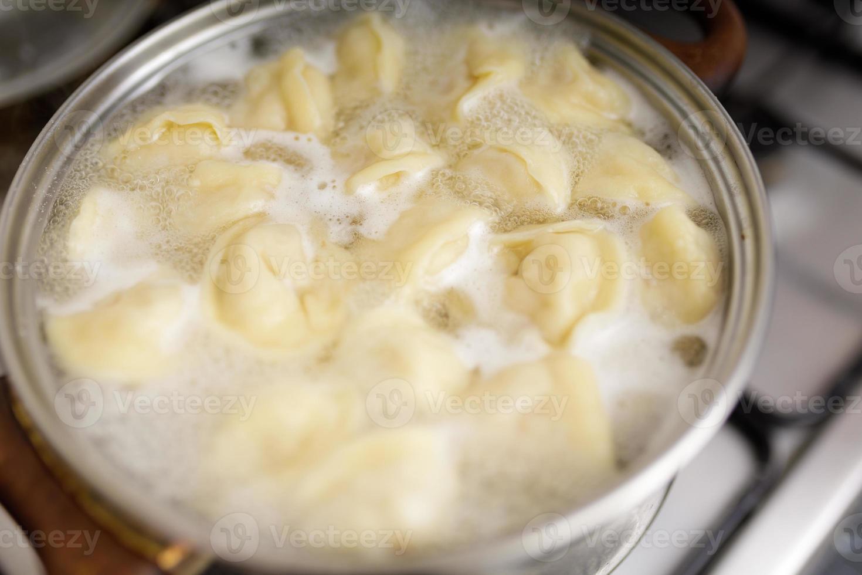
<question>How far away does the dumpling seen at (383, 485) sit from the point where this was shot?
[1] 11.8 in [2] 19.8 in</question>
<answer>1</answer>
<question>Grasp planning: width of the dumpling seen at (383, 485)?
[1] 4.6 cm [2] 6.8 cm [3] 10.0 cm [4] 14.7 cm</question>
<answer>1</answer>
